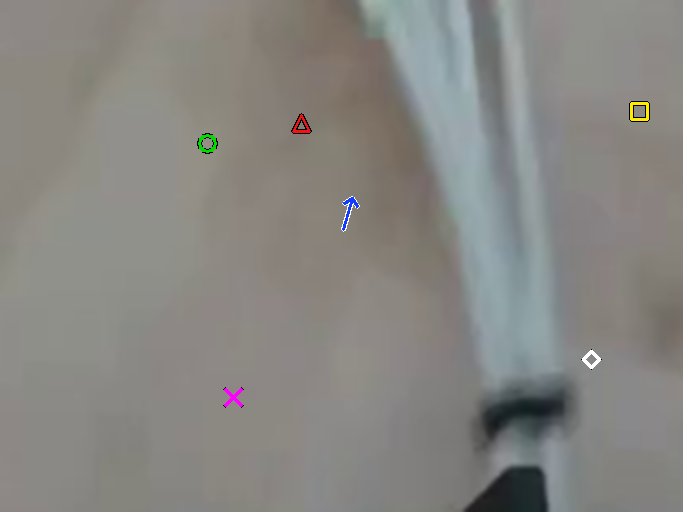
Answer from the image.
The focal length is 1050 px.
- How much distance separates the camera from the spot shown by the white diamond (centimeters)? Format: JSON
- {"value_cm": 13.8}
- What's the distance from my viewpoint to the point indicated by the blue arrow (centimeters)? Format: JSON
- {"value_cm": 14.9}
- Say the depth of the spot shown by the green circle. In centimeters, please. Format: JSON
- {"value_cm": 15.4}
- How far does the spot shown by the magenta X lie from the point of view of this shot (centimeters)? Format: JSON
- {"value_cm": 13.9}
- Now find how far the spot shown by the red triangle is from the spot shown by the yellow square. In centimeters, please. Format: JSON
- {"value_cm": 5.0}
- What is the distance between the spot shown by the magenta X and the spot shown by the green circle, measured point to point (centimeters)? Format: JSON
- {"value_cm": 3.8}
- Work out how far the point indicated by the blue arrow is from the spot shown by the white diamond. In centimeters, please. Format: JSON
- {"value_cm": 4.0}
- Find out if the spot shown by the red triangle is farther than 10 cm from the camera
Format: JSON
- {"value": true}
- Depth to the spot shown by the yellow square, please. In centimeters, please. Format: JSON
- {"value_cm": 15.2}
